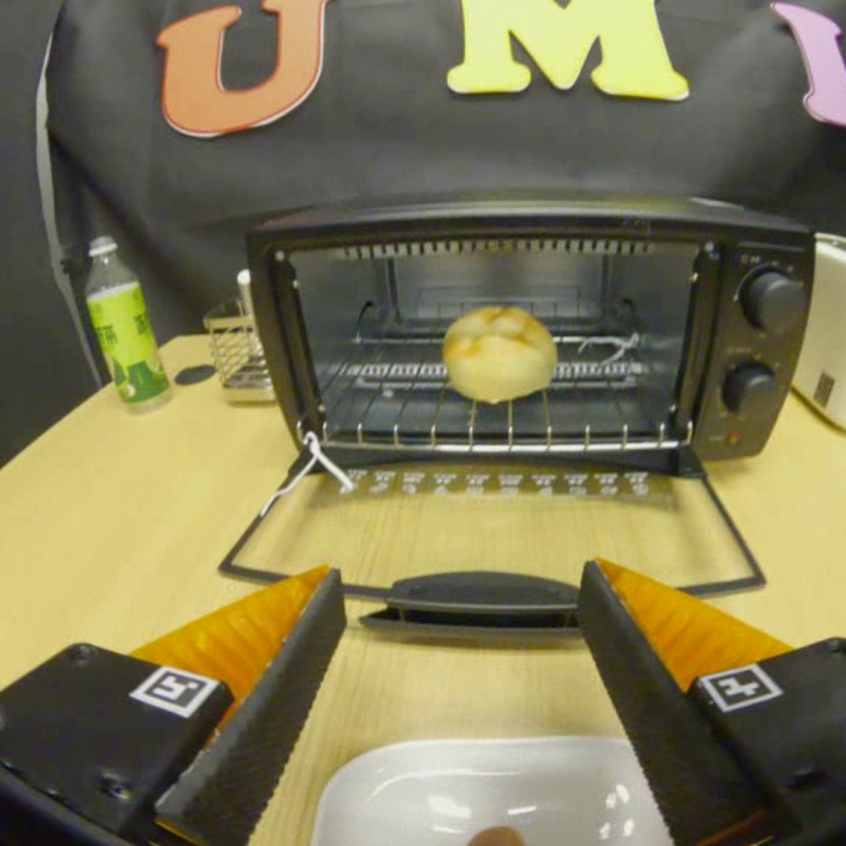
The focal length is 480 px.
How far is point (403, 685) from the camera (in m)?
0.175
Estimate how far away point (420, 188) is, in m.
0.573
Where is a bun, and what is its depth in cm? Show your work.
Position in the image: (499, 353)
Edges: (442, 355), (557, 355)
Size in the image = 557 − 442 = 115 px
Real size ≈ 6.6 cm
Depth = focal length × real size / size in the image = 480 × 6.6 / 115 = 27.5 cm
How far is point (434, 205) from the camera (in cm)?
23.7
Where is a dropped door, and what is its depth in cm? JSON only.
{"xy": [490, 548], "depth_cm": 25.8}
